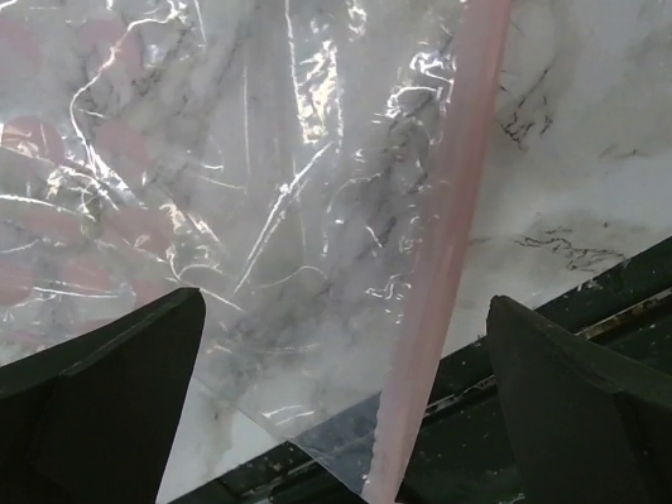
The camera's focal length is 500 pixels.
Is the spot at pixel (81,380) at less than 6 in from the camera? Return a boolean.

True

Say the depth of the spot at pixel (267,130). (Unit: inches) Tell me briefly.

Its depth is about 8.7 in.

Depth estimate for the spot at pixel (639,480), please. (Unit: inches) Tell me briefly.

About 2.6 in.

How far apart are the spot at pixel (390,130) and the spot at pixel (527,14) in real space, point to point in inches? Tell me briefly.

That's roughly 2.6 in.

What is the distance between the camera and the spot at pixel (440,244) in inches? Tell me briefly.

Maybe 8.5 in.

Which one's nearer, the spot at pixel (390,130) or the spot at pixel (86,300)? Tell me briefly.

The spot at pixel (390,130) is nearer.

